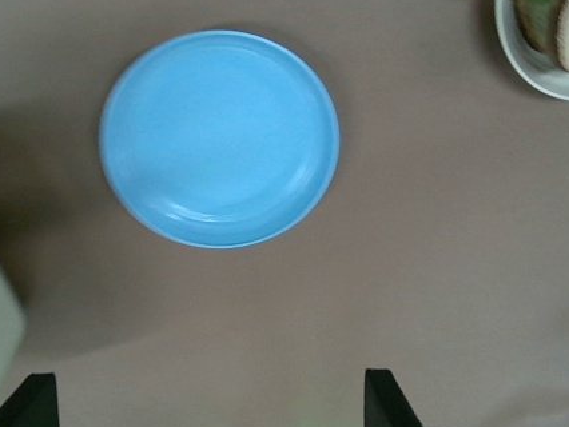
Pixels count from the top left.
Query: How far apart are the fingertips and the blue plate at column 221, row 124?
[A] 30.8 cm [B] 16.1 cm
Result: [A]
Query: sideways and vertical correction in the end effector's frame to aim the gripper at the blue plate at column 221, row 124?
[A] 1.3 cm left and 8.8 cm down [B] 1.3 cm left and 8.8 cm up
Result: [B]
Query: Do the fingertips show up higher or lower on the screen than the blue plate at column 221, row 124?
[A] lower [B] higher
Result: [A]
